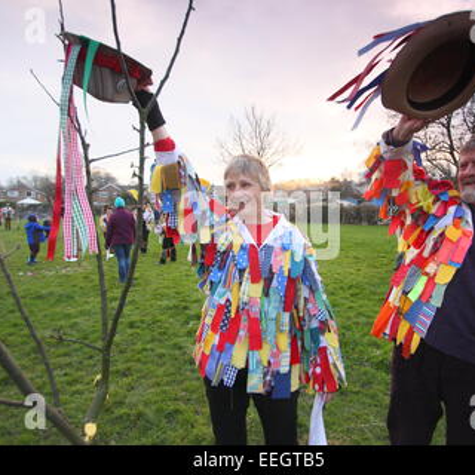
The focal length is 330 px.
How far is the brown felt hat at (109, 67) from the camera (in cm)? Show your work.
Opposite edges: (62, 36), (151, 81)
Real span ≈ 34.1 cm
Apparent span = √((151 - 62)² + (81 - 36)²) = 100 px
Distance = focal length × real span / apparent span = 330 × 34.1 / 100 = 112.5 cm
